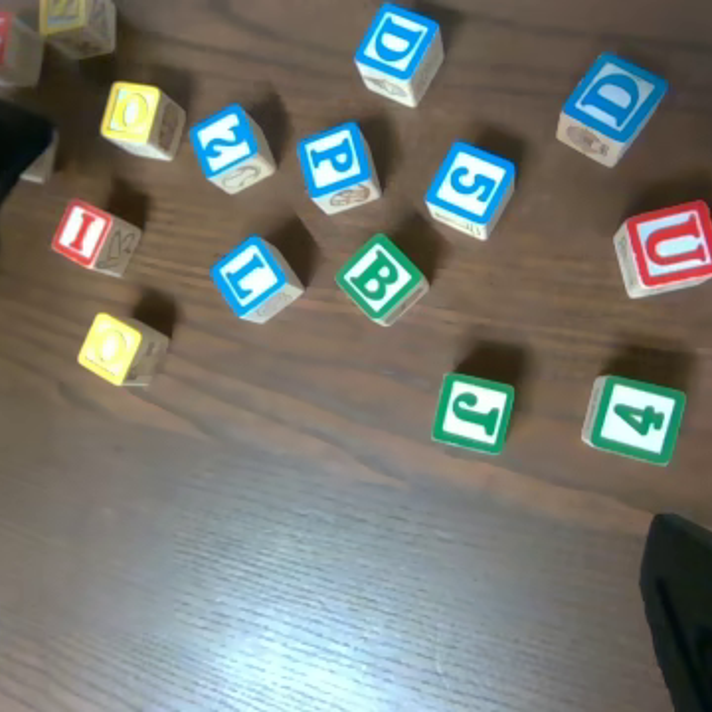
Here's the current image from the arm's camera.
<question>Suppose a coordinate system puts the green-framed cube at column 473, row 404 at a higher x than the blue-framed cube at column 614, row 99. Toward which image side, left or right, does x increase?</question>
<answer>left</answer>
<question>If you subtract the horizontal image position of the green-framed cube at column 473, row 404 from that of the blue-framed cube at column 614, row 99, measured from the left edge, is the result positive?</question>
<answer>yes</answer>
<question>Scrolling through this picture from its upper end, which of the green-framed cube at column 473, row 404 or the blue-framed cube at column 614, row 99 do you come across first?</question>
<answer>the blue-framed cube</answer>
